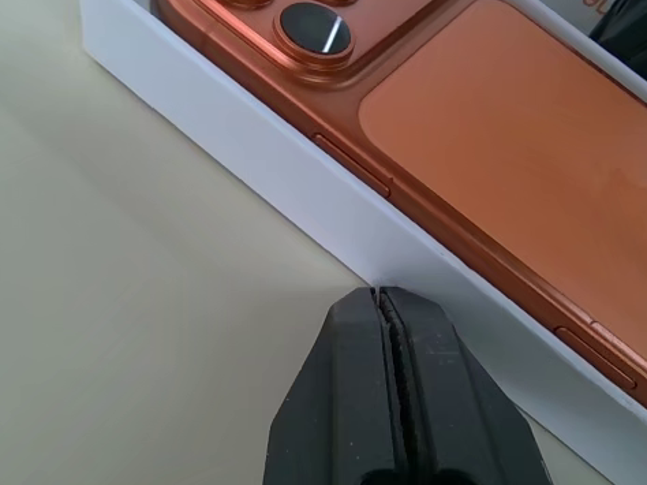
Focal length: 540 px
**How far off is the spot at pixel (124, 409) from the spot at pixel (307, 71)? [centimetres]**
6.2 cm

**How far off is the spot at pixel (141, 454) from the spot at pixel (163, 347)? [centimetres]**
1.7 cm

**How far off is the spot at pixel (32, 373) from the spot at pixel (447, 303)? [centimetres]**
6.7 cm

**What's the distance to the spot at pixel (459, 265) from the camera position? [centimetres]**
8.6 cm

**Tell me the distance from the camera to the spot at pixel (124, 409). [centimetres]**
8.2 cm

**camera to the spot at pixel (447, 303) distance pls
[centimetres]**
9.2 cm

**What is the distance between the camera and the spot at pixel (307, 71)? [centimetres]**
9.3 cm

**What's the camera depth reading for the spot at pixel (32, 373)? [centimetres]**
8.1 cm

